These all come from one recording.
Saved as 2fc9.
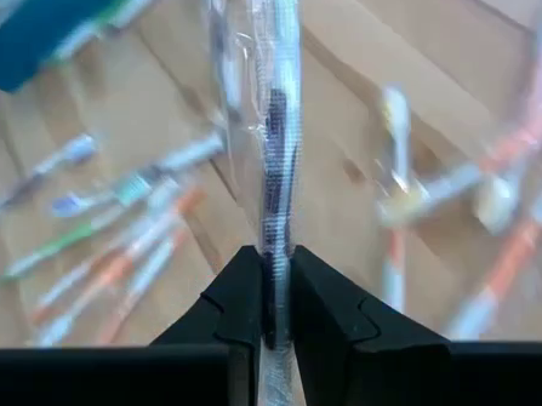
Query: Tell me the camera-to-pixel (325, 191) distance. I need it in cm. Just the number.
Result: 28.7
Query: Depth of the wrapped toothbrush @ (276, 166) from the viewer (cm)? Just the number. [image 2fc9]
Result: 9.0
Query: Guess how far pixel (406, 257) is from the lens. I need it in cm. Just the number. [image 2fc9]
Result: 25.8
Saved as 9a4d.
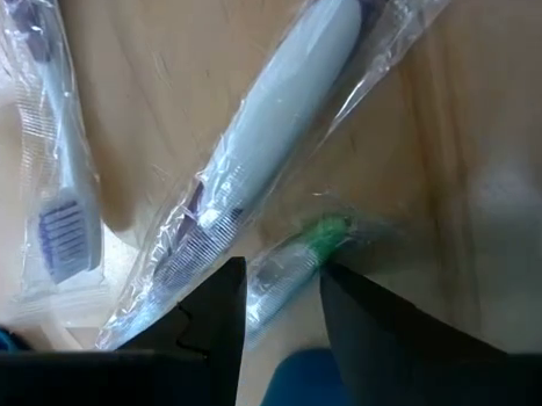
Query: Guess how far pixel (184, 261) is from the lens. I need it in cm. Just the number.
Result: 10.7
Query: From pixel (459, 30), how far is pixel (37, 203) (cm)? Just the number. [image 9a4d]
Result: 11.6
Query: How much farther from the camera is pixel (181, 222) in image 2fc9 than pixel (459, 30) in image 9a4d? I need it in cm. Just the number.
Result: 25.2
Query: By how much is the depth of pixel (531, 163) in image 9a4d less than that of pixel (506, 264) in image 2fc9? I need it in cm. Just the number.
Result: 15.9
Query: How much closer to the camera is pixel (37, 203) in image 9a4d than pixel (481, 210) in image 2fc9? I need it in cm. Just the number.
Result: 13.2
